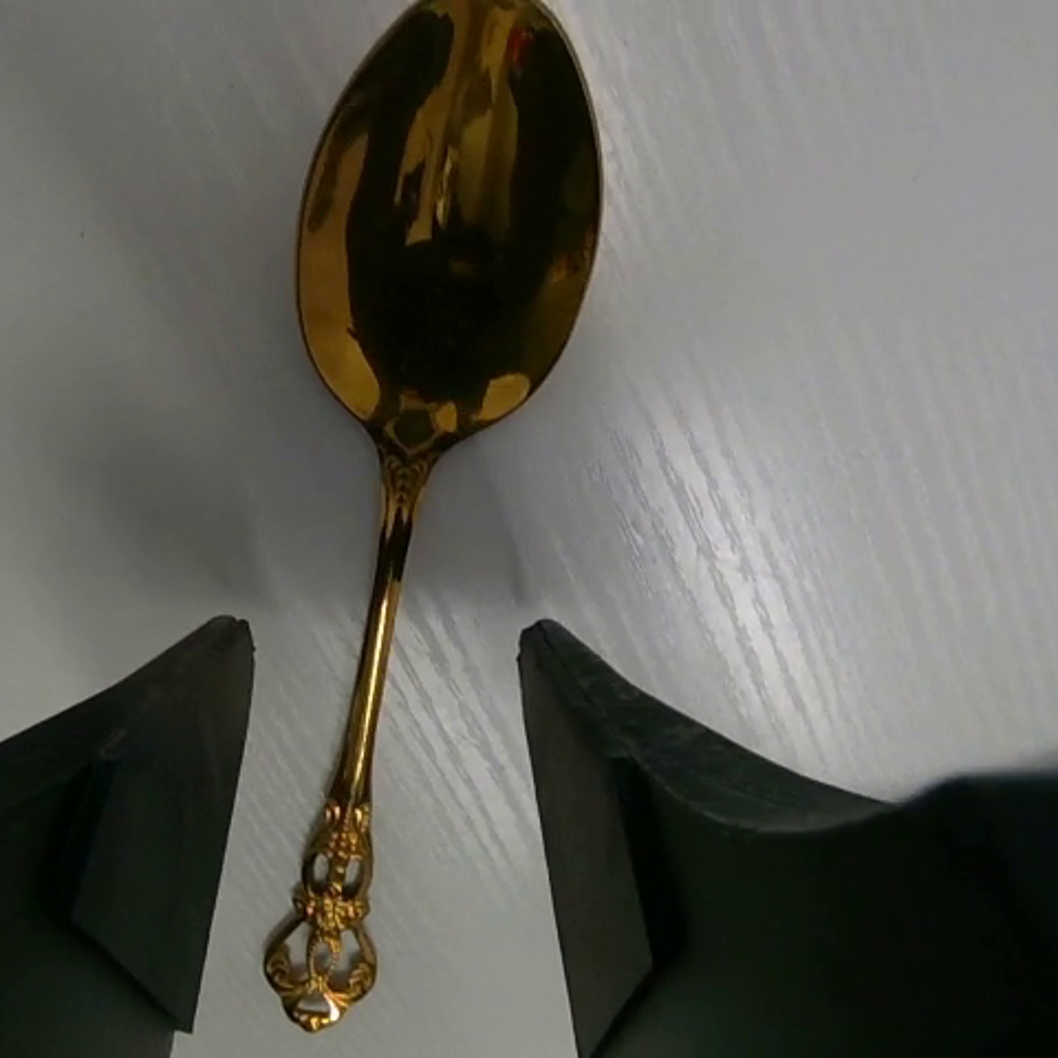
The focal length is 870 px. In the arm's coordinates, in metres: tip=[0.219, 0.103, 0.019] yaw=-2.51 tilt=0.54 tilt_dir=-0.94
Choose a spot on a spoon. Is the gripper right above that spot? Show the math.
Spoon: at (452, 192)
Going straight down, the gripper lands at: (385, 624)
Offset right in the image ≈ 0.012 m
Offset up in the image ≈ 0.071 m
Image right, in the arm's axes = (cos(yaw), sin(yaw)) = (cos(-2.51), sin(-2.51)) = (-0.807, -0.590)
Image up, in the arm's axes = (-sin(yaw), cos(yaw)) = (0.590, -0.807)
Move = offset right × image right + offset up × image up = 0.012 × (-0.807, -0.590) + 0.071 × (0.590, -0.807) = (0.032, -0.064) m
New position = tip + move = (0.219, 0.103) + (0.032, -0.064) = (0.251, 0.039) m
Distance to move = √(0.032² + (-0.064)²) = 0.072 m
Lined up (within 0.02 m)? 0.072 ≥ 0.02, so no
